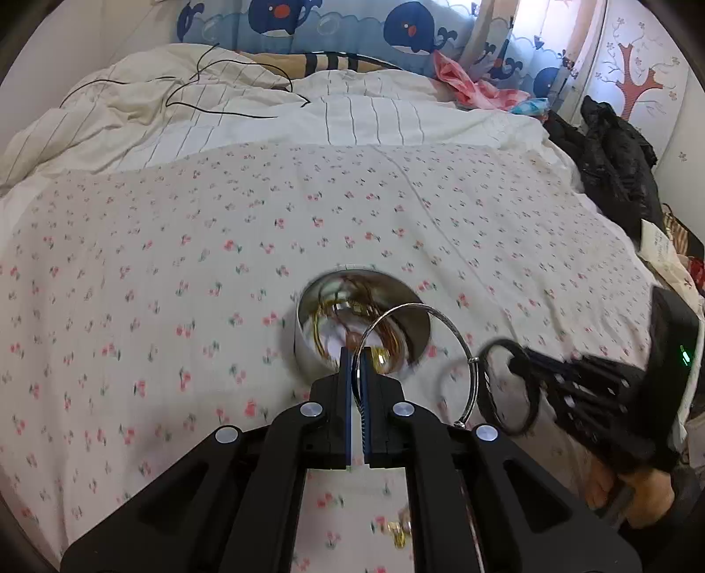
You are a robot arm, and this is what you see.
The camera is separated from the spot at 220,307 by 8.3 in.
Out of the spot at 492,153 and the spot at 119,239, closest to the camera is the spot at 119,239.
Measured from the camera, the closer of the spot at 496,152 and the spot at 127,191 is the spot at 127,191.
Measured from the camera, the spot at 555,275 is 12.3 in away.
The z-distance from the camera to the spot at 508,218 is 14.6 in.
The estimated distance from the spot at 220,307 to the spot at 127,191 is 11.9 in.
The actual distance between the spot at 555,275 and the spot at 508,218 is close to 4.6 in.
